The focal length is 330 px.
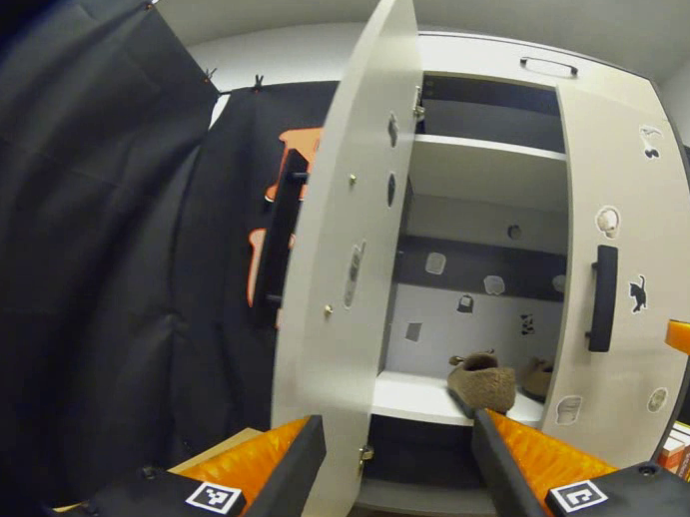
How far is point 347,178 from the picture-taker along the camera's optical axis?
0.212 metres

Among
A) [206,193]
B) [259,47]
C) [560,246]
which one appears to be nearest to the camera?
[560,246]

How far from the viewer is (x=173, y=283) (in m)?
0.940

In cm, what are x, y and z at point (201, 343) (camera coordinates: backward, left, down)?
(-100.0, 51.2, 32.4)

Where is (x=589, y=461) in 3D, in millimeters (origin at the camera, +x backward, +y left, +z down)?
(-67, -86, 86)

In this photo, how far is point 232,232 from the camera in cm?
108.5

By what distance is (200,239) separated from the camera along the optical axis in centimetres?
102.1

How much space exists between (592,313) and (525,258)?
0.323m

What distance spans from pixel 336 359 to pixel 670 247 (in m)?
0.522

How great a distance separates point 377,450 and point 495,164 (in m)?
0.711

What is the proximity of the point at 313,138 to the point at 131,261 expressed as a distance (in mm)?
781

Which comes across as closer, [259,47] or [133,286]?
[133,286]

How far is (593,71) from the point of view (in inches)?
15.68

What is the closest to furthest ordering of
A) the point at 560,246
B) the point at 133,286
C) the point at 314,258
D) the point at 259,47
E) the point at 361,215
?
the point at 314,258 < the point at 361,215 < the point at 560,246 < the point at 133,286 < the point at 259,47

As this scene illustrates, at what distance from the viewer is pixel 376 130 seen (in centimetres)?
26.7

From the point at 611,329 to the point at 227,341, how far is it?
43.28 inches

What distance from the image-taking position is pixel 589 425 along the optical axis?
11.88 inches

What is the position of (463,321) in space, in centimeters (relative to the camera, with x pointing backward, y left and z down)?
(-64.9, -25.7, 15.8)

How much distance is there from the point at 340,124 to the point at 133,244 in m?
0.890

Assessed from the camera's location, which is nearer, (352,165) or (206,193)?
(352,165)

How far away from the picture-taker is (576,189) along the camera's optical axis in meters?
0.370

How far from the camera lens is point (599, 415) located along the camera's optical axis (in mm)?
300

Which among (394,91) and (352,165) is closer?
(352,165)
